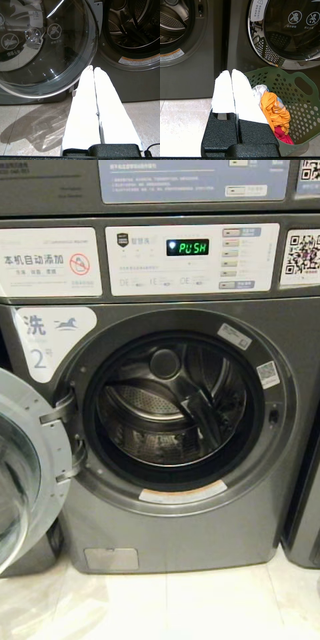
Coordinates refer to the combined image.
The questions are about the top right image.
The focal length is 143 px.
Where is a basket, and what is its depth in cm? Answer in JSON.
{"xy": [303, 104], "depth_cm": 66.5}
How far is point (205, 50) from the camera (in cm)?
71.3
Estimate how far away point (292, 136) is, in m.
0.75
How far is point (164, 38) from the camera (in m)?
1.02
